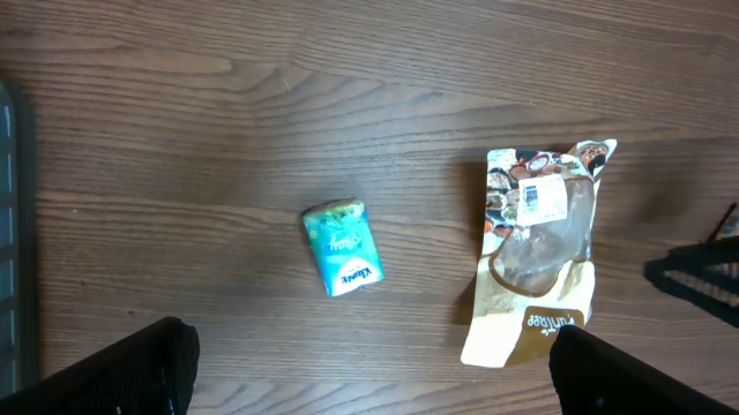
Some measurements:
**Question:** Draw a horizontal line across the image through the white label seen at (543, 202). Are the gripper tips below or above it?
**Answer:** Below.

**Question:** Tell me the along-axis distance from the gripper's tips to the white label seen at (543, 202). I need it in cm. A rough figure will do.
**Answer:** 21 cm.

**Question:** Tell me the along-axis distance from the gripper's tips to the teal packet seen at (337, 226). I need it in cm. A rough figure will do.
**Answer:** 20 cm.

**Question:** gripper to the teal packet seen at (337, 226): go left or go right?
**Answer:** Left.

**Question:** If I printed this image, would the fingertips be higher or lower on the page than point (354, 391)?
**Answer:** Higher.

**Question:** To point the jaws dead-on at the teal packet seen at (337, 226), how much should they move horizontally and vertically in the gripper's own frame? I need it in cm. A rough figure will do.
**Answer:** Left 3 cm and down 8 cm.

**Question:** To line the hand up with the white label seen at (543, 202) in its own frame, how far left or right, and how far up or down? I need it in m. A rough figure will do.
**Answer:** Right 0.14 m and down 0.06 m.

